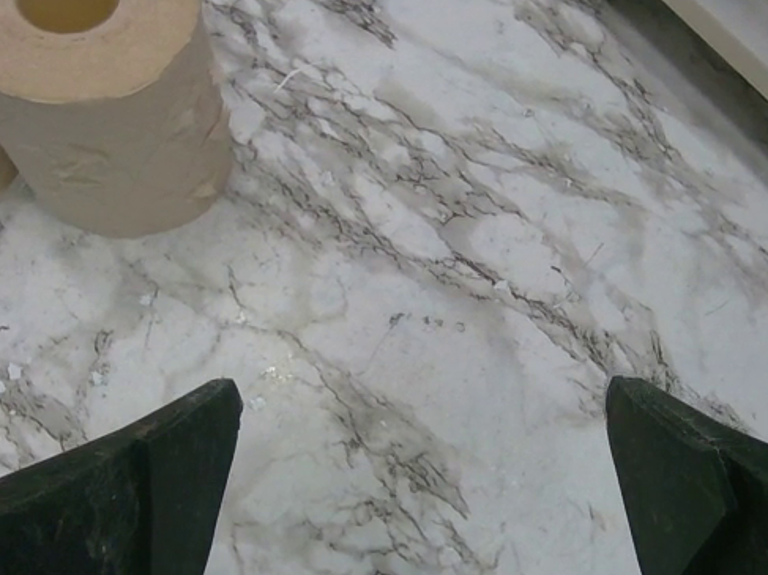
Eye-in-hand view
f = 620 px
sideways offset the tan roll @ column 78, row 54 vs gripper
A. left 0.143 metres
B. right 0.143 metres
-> A
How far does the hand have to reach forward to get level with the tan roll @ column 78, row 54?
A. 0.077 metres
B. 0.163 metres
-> B
